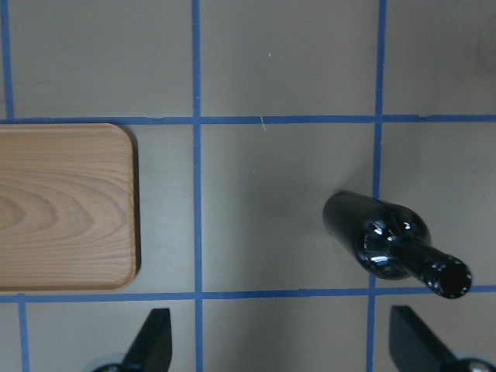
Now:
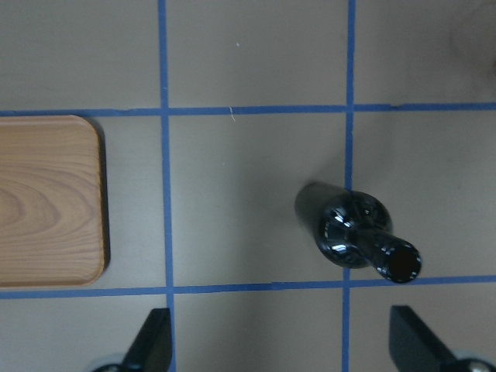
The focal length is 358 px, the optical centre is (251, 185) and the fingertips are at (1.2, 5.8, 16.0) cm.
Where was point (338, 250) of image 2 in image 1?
[376, 261]
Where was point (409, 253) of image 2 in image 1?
[460, 270]
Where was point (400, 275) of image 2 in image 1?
[451, 290]
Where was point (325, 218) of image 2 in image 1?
[363, 230]
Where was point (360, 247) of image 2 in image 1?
[403, 260]
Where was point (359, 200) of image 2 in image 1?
[397, 212]
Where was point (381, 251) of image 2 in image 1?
[431, 267]
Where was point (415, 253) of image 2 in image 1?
[466, 270]
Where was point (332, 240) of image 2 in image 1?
[371, 252]
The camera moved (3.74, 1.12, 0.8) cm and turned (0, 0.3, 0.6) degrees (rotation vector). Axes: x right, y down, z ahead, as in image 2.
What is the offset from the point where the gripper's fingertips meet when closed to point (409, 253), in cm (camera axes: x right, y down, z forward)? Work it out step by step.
In image 1: (460, 270)
Lens distortion: small
Without the rotation = (460, 270) rotated by (0, -0.3, -0.6) degrees = (458, 268)
Parallax in x = 458 − 409 = 49 px
Pixels from centre = 458 − 251 = 207 px
Depth = (focal length × move right − pixels from centre × move ahead) ÷ parallax = (358 × 3.74 − 207 × 0.8) ÷ 49 = (1338.92 − 165.6) ÷ 49 = 1173.32 ÷ 49 = 23.9 cm
Right of the camera = (x − centre x) × depth ÷ focal length = (409 − 251) × 23.9 ÷ 358 = 10.5 cm
Down from the camera = (y − centre y) × depth ÷ focal length = (253 − 185) × 23.9 ÷ 358 = 4.5 cm
Offset = (right, down, depth) − fingertips = (10.5, 4.5, 23.9) − (1.2, 5.8, 16.0) = (9.3, -1.3, 7.9) cm
Would the fingertips close on that exact spot? no
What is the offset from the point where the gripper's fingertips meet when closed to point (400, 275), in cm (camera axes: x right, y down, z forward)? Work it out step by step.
In image 1: (451, 290)
Lens distortion: small
Without the rotation = (451, 290) rotated by (0, -0.3, -0.6) degrees = (450, 288)
Parallax in x = 450 − 400 = 50 px
Pixels from centre = 450 − 251 = 199 px
Depth = (focal length × move right − pixels from centre × move ahead) ÷ parallax = (358 × 3.74 − 199 × 0.8) ÷ 50 = (1338.92 − 159.2) ÷ 50 = 1179.72 ÷ 50 = 23.6 cm
Right of the camera = (x − centre x) × depth ÷ focal length = (400 − 251) × 23.6 ÷ 358 = 9.8 cm
Down from the camera = (y − centre y) × depth ÷ focal length = (275 − 185) × 23.6 ÷ 358 = 5.9 cm
Offset = (right, down, depth) − fingertips = (9.8, 5.9, 23.6) − (1.2, 5.8, 16.0) = (8.6, 0.1, 7.6) cm
Would the fingertips close on that exact spot? no
